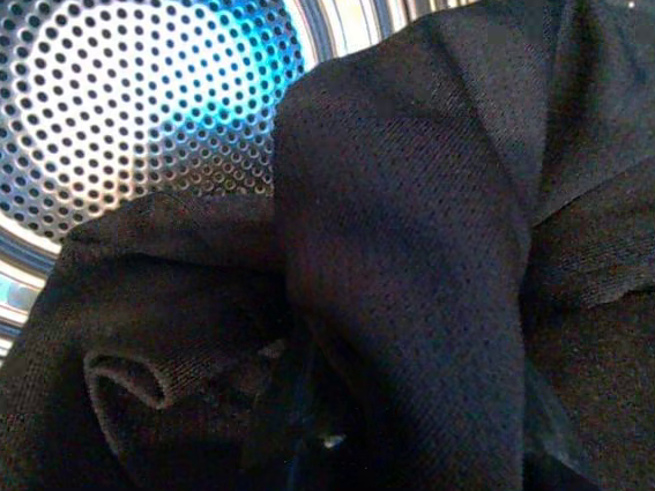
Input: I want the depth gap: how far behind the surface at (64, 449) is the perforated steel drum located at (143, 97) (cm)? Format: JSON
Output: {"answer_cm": 32}
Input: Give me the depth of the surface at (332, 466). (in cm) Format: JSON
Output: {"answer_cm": 6}
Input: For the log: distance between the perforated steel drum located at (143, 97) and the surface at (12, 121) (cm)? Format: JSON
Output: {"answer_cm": 10}
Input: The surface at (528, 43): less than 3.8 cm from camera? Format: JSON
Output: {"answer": false}
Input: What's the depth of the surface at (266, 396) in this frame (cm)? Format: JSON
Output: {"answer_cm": 7}
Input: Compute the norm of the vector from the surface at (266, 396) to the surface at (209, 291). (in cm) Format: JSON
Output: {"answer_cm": 3}
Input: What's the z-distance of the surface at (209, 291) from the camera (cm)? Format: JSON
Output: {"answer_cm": 9}
